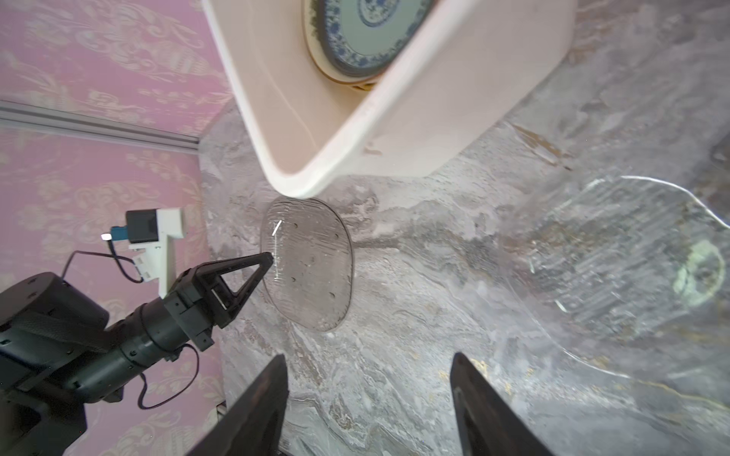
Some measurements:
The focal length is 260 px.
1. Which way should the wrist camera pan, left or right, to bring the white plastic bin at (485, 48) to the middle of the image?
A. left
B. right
B. right
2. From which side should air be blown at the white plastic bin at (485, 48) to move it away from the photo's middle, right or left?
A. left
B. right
A. left
